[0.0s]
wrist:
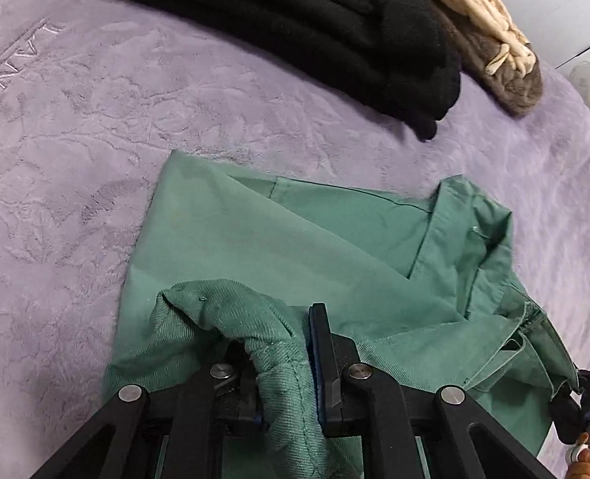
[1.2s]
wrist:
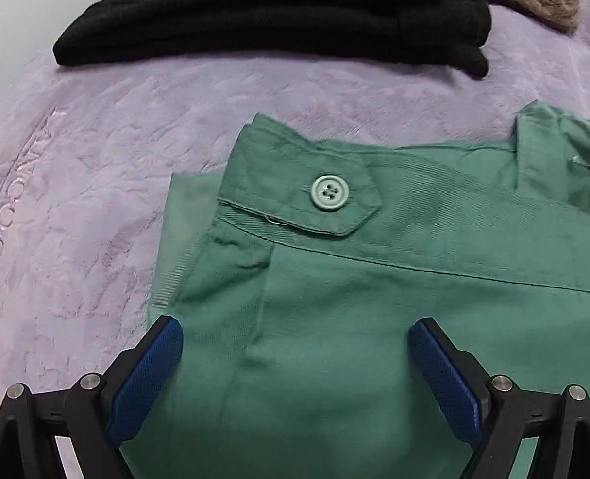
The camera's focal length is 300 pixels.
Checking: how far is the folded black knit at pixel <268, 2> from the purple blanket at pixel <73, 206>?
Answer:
20.2cm
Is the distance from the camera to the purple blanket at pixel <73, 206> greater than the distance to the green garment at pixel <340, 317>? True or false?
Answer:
true
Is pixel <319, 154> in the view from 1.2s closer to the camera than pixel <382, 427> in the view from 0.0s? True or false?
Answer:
false
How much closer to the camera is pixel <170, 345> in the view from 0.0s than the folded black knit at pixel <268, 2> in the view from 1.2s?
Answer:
5.8cm
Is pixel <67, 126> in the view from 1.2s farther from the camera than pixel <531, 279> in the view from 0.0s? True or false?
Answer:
false
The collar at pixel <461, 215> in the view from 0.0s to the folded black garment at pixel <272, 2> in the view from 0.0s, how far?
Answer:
24.8cm
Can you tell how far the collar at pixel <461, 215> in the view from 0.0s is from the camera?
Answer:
24.4cm
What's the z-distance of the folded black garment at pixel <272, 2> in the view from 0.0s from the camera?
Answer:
18.6cm
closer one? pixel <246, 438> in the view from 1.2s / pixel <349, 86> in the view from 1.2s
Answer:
pixel <246, 438> in the view from 1.2s
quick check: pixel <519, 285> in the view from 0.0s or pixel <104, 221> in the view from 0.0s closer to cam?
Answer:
pixel <104, 221> in the view from 0.0s
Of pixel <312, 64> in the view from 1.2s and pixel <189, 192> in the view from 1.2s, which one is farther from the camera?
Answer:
pixel <312, 64> in the view from 1.2s
